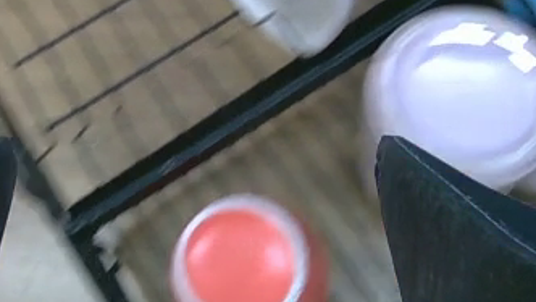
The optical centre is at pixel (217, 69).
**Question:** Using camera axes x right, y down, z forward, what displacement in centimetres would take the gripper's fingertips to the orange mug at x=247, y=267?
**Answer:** [1.9, 6.5, 12.4]

